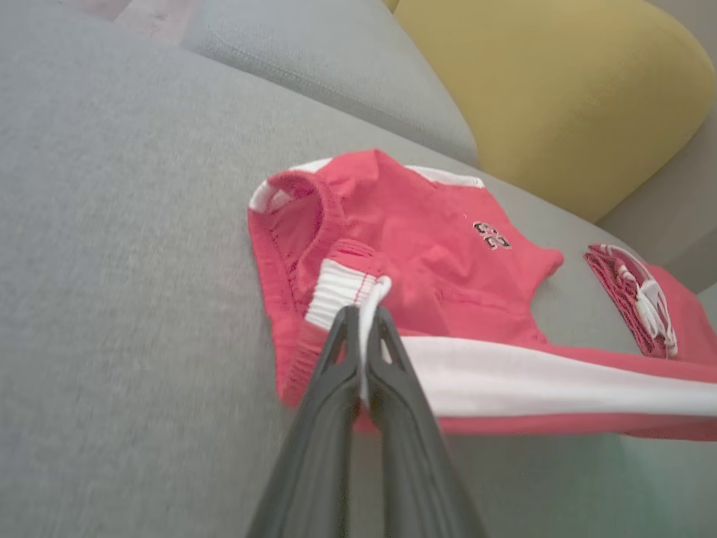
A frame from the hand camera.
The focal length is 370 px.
(1) Checking: how far is the point at (196, 408) from my camera right now?
Options: 31 centimetres | 16 centimetres
Solution: 16 centimetres
(2) What's the camera's distance to the point at (407, 445)?
Options: 3 centimetres | 6 centimetres
Solution: 6 centimetres
(3) Okay, the point at (432, 179) versus the point at (172, 275): which one's closer to the camera?
Options: the point at (172, 275) | the point at (432, 179)
Solution: the point at (172, 275)
(4) is the point at (654, 220) closer than 57 centimetres to the camera
Options: No | Yes
Solution: No
(5) For the point at (706, 44) and the point at (482, 323), whose distance to the camera is larger?
Options: the point at (706, 44) | the point at (482, 323)
Solution: the point at (706, 44)
